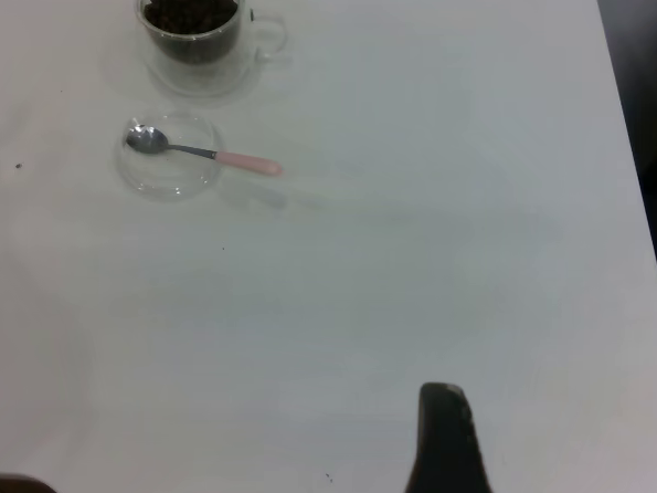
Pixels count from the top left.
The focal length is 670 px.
- the depth at the spot at (506, 33)? Round it.
- 64 cm
- What's the depth of the spot at (54, 17) in this frame? Round it.
- 63 cm
- What distance is the spot at (479, 87) from the camera at? Round it.
- 61 cm
- depth from camera for the spot at (295, 95)
Round it.
- 60 cm
- the depth at the spot at (604, 328)? Round it.
- 50 cm
- What's the distance to the spot at (382, 428) from the camera position? Round it.
- 46 cm
- How far does the camera sit from the spot at (435, 252)? Round it.
- 52 cm
- For the log: distance between the spot at (295, 95) and the spot at (382, 428)? Round it.
- 30 cm
